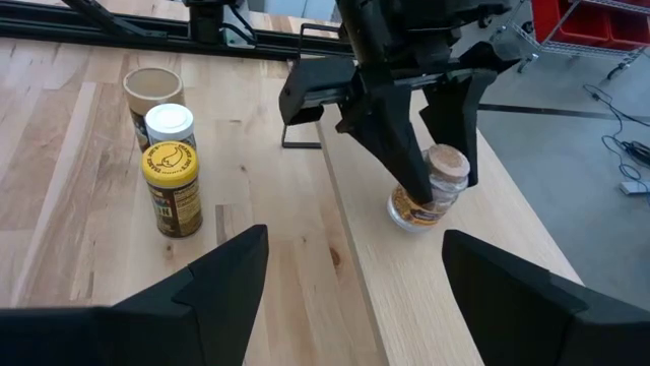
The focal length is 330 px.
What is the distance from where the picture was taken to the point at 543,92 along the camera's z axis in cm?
254.5

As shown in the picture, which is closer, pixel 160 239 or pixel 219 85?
pixel 160 239

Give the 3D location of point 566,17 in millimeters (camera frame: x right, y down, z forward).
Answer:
(1758, -1230, 2391)

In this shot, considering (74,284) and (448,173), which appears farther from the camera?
(74,284)

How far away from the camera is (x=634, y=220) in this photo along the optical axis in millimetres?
1838

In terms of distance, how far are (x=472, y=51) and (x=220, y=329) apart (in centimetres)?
25.0

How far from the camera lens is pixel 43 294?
304mm

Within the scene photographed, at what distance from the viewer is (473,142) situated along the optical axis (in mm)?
233

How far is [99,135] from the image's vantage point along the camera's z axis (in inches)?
16.91

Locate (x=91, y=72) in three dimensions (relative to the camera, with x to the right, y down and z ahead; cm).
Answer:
(-35.7, -17.2, 49.7)

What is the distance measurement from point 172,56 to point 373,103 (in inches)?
19.84

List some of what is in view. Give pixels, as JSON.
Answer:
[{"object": "shelf", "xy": [447, 296]}]

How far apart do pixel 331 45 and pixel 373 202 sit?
20.05 inches

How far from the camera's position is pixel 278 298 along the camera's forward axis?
354mm

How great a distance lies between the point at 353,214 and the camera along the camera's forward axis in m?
0.264

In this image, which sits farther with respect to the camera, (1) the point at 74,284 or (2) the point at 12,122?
(2) the point at 12,122

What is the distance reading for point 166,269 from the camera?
0.344 metres

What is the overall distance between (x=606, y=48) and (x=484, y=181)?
351.6cm
